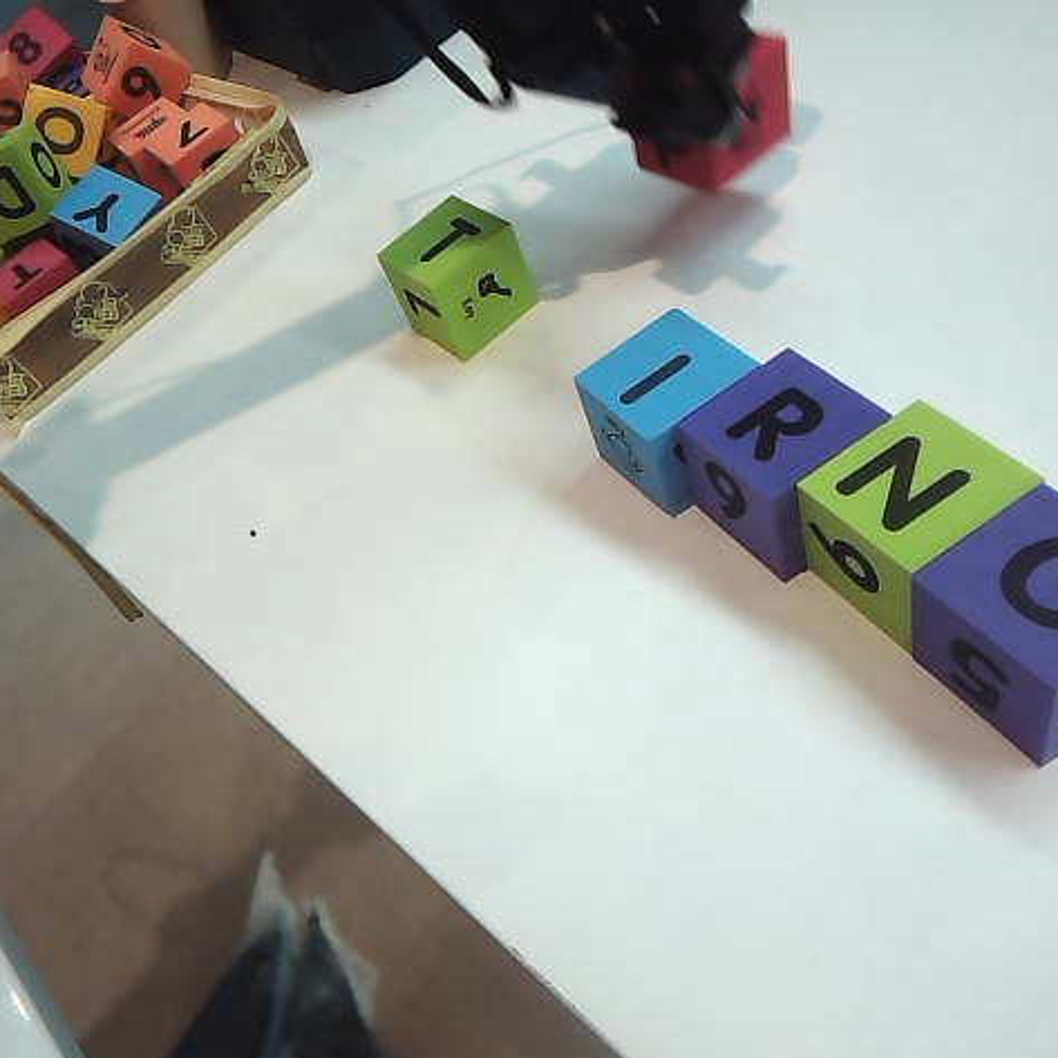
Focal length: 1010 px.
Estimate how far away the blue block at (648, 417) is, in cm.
39.9
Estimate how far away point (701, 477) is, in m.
0.381
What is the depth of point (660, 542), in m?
0.405
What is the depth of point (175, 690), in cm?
149.2
